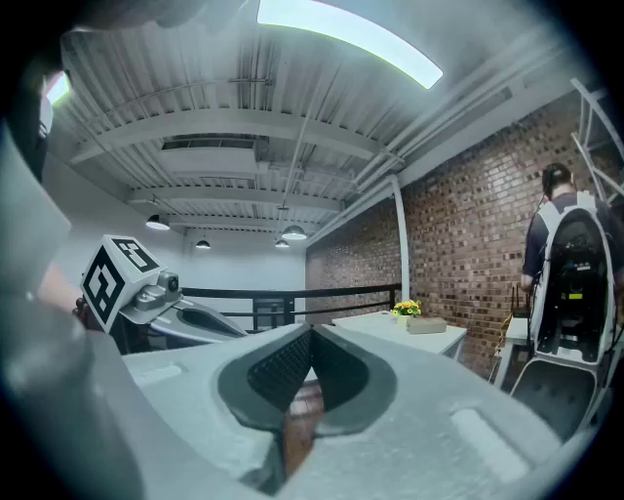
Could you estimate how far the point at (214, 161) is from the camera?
1.57 meters

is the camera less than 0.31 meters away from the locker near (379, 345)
This photo doesn't show any locker.

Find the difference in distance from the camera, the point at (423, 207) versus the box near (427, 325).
0.88 meters

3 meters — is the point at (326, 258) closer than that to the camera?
no

